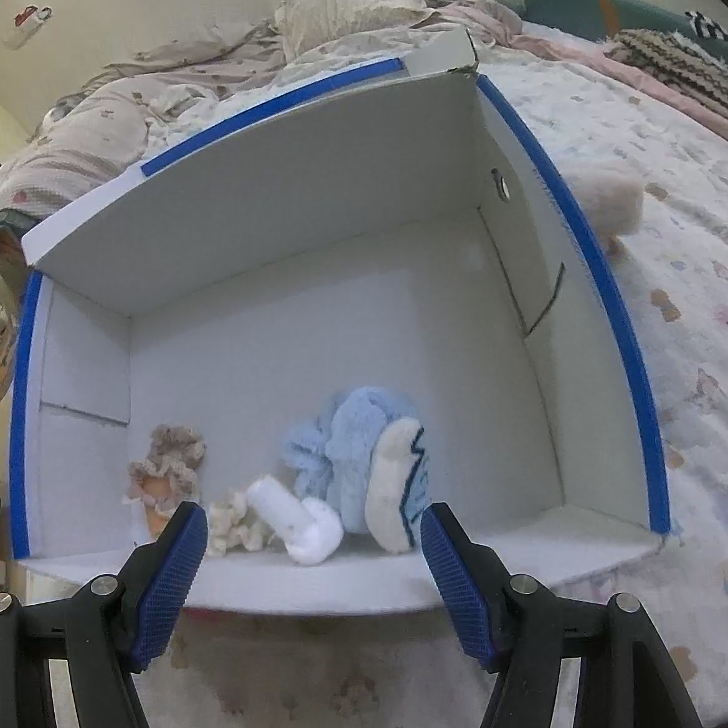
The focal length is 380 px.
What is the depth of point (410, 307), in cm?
24.5
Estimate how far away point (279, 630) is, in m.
0.21
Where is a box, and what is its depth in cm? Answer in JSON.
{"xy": [376, 225], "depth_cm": 25.7}
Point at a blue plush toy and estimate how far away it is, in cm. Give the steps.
Pixel: (359, 458)
Edge pixels: (340, 514), (397, 393)
Size in pixels = sqrt((397 - 340)^2 + (514 - 393)^2) = 134 px
True size ≈ 6.8 cm
Depth = focal length * true size / size in pixels = 380 * 6.8 / 134 = 19.3 cm
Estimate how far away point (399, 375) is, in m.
0.24
